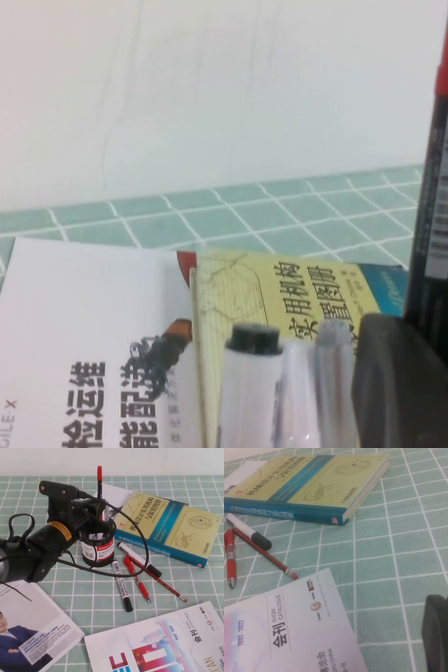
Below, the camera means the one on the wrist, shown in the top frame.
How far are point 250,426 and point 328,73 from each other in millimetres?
384

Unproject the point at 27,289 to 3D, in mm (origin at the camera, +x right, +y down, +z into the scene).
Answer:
(-117, 39, 349)

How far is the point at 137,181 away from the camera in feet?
1.485

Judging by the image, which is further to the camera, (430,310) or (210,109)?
(210,109)

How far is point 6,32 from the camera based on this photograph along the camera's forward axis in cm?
34.9

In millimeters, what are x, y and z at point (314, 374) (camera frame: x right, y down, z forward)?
(23, 39, 154)

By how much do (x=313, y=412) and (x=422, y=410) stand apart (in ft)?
0.245

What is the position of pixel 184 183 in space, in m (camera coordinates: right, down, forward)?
(-0.032, -0.033, 0.475)

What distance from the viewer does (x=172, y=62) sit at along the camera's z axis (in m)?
0.411

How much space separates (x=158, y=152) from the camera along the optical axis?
447mm

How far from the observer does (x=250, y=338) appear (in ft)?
0.492

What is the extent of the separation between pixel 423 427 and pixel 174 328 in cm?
27.5

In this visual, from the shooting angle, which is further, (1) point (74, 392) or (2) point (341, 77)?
(2) point (341, 77)

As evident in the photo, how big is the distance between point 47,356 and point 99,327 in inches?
1.36

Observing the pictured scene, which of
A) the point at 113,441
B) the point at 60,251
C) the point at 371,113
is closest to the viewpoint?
the point at 113,441

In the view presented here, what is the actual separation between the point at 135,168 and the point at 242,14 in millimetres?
133

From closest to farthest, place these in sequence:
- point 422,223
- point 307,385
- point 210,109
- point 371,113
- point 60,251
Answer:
1. point 422,223
2. point 307,385
3. point 60,251
4. point 210,109
5. point 371,113

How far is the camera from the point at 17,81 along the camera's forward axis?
14.50 inches

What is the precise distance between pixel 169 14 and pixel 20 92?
0.357 ft

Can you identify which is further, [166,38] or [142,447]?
[166,38]

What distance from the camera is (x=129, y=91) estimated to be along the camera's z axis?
408 mm

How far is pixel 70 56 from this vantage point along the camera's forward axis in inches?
14.76

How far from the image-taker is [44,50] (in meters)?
0.365
